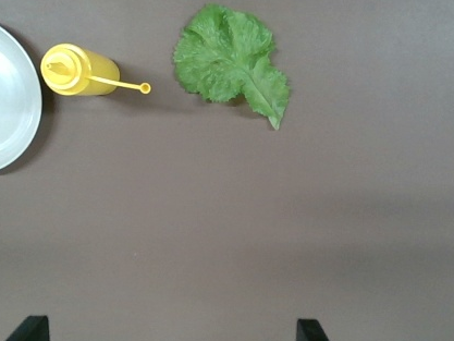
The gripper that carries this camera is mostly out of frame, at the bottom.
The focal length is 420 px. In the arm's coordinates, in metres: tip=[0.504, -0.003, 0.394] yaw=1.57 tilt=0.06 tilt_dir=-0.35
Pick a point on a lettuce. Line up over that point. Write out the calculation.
Lettuce: at (224, 47)
Where the gripper would land: (198, 169)
Gap right in the image ≈ 0.034 m
Gap up in the image ≈ 0.153 m
Image right, in the arm's axes = (cos(yaw), sin(yaw)) = (cos(1.57), sin(1.57)) = (0.001, 1.000)
Image up, in the arm's axes = (-sin(yaw), cos(yaw)) = (-1.000, 0.001)
Move = gap right × image right + gap up × image up = 0.034 × (0.001, 1.000) + 0.153 × (-1.000, 0.001) = (-0.153, 0.034) m
Goal = tip + move = (0.504, -0.003) + (-0.153, 0.034) = (0.351, 0.031) m
Length of the move = √((-0.153)² + 0.034²) = 0.157 m
Already lined up (within 0.02 m)? 0.157 ≥ 0.02, so no
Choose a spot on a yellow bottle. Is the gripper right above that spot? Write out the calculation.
Yellow bottle: at (74, 70)
Where the gripper would land: (198, 169)
Gap right in the image ≈ -0.110 m
Gap up in the image ≈ 0.117 m
Image right, in the arm's axes = (cos(yaw), sin(yaw)) = (cos(1.57), sin(1.57)) = (0.001, 1.000)
Image up, in the arm's axes = (-sin(yaw), cos(yaw)) = (-1.000, 0.001)
Move = gap right × image right + gap up × image up = -0.110 × (0.001, 1.000) + 0.117 × (-1.000, 0.001) = (-0.117, -0.110) m
Goal = tip + move = (0.504, -0.003) + (-0.117, -0.110) = (0.387, -0.113) m
Length of the move = √((-0.117)² + (-0.110)²) = 0.161 m
Lined up (within 0.02 m)? 0.161 ≥ 0.02, so no
